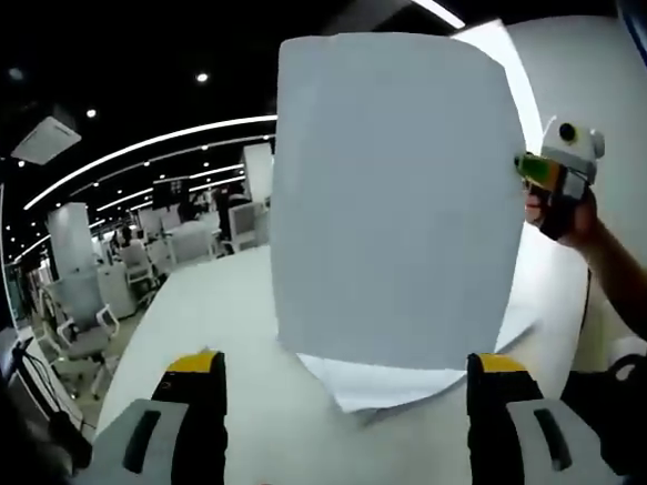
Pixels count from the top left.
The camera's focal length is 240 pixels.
(1) Which is nearer to the camera, would you say: the spot at pixel (422, 96) or the desk at (232, 335)?
Solution: The spot at pixel (422, 96)
(2) I'd like the distance from the camera to the spot at pixel (226, 222). Roughly is fine. Write numbers in words.
Solution: Ninety-six inches
(3) Out of the spot at pixel (153, 346) and the spot at pixel (404, 360), which one is the farther away?
Solution: The spot at pixel (153, 346)
